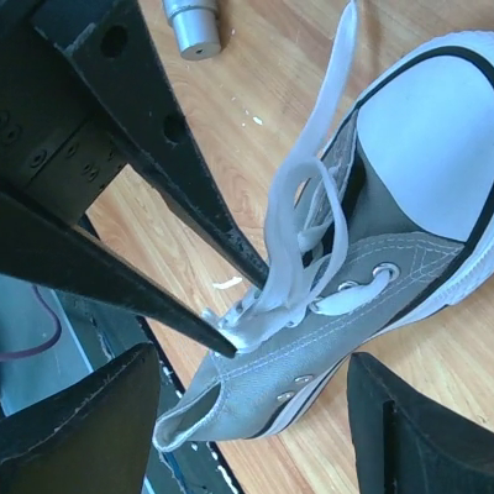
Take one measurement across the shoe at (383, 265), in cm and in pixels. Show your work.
Real span: about 8.2 cm
Endpoints: (267, 212), (460, 300)
Apparent span = sqrt((460 - 267)^2 + (300 - 212)^2) = 212 px
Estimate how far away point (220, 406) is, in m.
0.270
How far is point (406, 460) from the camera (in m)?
0.080
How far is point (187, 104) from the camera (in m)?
0.358
